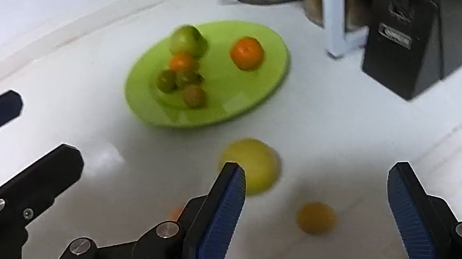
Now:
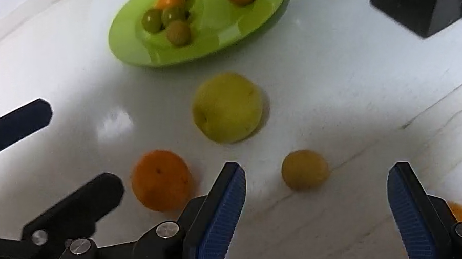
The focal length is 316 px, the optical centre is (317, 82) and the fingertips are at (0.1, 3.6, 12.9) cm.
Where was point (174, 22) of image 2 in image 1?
[191, 86]
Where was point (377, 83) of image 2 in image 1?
[372, 139]
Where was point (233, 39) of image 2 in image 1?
[245, 104]
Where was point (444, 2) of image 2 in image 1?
[426, 70]
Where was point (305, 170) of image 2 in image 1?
[314, 217]
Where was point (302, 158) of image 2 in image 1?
[312, 208]
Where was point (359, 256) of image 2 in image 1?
out of view
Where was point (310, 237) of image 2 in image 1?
out of view
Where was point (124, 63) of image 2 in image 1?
[143, 121]
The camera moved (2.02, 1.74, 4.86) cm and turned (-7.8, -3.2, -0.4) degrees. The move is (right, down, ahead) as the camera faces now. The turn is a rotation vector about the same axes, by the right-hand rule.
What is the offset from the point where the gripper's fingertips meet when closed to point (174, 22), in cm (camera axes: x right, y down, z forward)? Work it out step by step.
Match in image 1: (191, 86)
Lens distortion: too large to triangulate
Depth by eye ≈ 29.3 cm
Right of the camera ≈ -14.4 cm
Down from the camera ≈ -6.1 cm
From the fingertips = (right, down, depth) − fingertips = (-14.4, -6.1, 29.3) − (0.1, 3.6, 12.9) = (-14.5, -9.7, 16.4) cm
Would the fingertips close on that exact spot? no
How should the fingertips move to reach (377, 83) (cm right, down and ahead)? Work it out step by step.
Match in image 1: (372, 139)
Lens distortion: too large to triangulate
Depth by eye ≈ 25.8 cm
Right of the camera = (x − centre x) × depth ÷ focal length = (377 − 317) × 25.8 ÷ 316 = 4.9 cm
Down from the camera = (y − centre y) × depth ÷ focal length = (83 − 82) × 25.8 ÷ 316 = 0.1 cm
From the fingertips = (right, down, depth) − fingertips = (4.9, 0.1, 25.8) − (0.1, 3.6, 12.9) = (4.8, -3.5, 12.9) cm
Would the fingertips close on that exact spot? no
